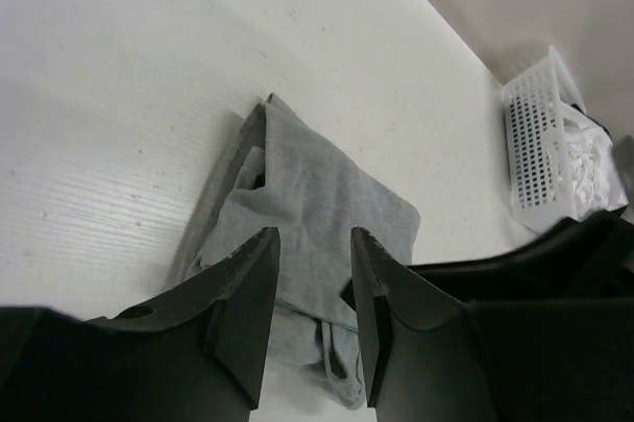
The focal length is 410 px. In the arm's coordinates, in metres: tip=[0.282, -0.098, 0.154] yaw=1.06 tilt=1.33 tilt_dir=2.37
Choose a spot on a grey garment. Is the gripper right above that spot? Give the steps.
Grey garment: at (284, 177)
Going straight down, the gripper lands at: (146, 272)
Offset right in the picture ≈ 0.065 m
Offset up in the picture ≈ 0.066 m
Picture right, in the arm's axes = (cos(yaw), sin(yaw)) = (cos(1.06), sin(1.06)) = (0.489, 0.872)
Picture up, in the arm's axes = (-sin(yaw), cos(yaw)) = (-0.872, 0.489)
Move = offset right × picture right + offset up × picture up = 0.065 × (0.489, 0.872) + 0.066 × (-0.872, 0.489) = (-0.026, 0.089) m
New position = tip + move = (0.282, -0.098) + (-0.026, 0.089) = (0.256, -0.009) m
Distance to move = √((-0.026)² + 0.089²) = 0.093 m
Lined up (within 0.02 m)? 0.093 ≥ 0.02, so no
